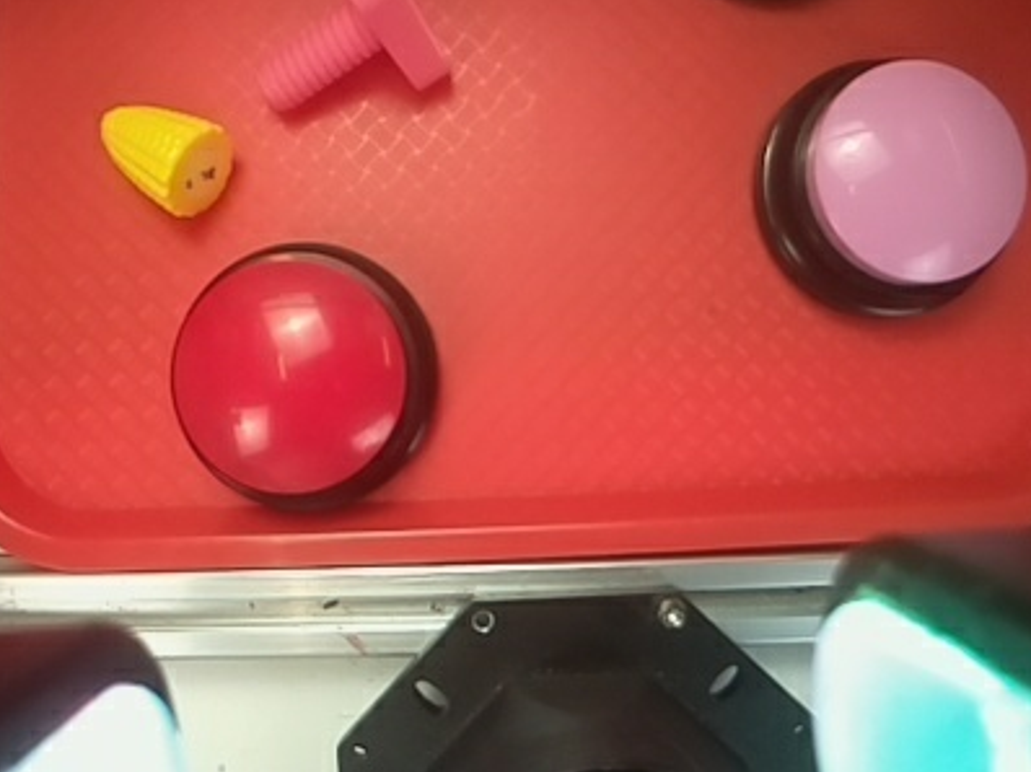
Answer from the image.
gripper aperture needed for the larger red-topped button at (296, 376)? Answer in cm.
8.2 cm

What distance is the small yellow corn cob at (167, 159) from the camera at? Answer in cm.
26.1 cm

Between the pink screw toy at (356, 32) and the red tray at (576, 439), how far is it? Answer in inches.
5.9 in

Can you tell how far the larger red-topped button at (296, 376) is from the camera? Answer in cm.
25.6 cm

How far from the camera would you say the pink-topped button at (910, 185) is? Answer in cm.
26.4 cm

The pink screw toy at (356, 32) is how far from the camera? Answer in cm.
26.9 cm

